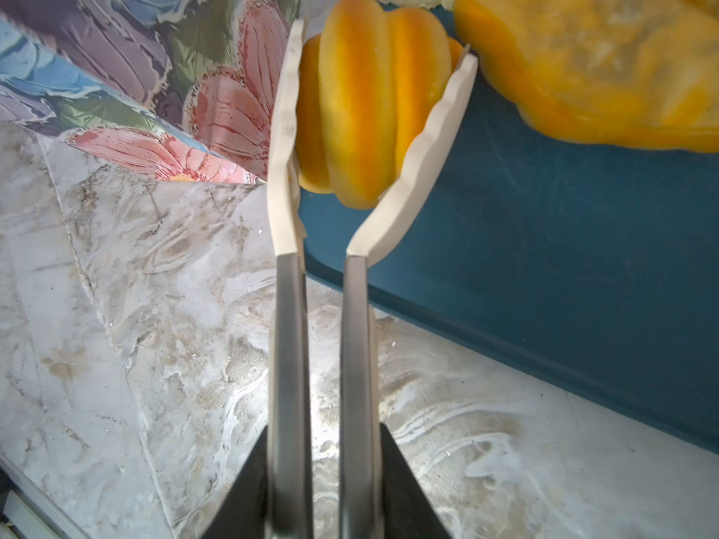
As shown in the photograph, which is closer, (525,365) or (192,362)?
(525,365)

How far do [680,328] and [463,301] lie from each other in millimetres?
92

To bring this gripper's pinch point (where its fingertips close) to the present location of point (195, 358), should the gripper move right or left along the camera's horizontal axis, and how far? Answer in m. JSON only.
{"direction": "left", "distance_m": 0.111}

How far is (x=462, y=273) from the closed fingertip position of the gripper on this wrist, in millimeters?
118

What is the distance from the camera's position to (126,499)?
21.9 cm

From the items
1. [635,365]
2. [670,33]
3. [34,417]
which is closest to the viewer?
[670,33]

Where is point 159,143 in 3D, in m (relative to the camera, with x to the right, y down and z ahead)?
(-0.134, -0.079, 0.186)

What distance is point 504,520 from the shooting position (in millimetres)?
170

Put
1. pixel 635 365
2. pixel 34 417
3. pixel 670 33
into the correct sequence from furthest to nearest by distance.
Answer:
pixel 34 417 → pixel 635 365 → pixel 670 33

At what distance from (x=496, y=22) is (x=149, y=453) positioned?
331mm

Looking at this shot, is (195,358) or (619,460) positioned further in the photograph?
(195,358)

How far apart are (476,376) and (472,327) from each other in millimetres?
26

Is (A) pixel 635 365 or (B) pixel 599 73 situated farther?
(A) pixel 635 365

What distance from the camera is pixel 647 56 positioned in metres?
0.132

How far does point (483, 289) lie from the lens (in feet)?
0.573

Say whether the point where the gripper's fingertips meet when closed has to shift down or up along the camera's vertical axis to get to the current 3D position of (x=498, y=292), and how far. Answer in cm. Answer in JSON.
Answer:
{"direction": "up", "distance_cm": 3.8}

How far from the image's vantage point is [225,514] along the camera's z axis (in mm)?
63

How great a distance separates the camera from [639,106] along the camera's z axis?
13.4cm

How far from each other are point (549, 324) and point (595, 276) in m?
0.030

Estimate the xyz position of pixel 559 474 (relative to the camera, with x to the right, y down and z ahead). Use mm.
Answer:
(100, 98, 167)

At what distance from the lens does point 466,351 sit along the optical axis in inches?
7.05

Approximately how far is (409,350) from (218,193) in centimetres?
17.2

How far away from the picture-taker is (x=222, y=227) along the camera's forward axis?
0.217 metres

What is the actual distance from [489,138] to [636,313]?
4.24 inches

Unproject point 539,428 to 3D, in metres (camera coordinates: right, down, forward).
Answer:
(0.092, 0.078, 0.170)

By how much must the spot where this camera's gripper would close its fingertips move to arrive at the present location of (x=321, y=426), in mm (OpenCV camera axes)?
(-13, 44, 98)

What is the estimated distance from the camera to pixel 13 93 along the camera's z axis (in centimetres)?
12.5
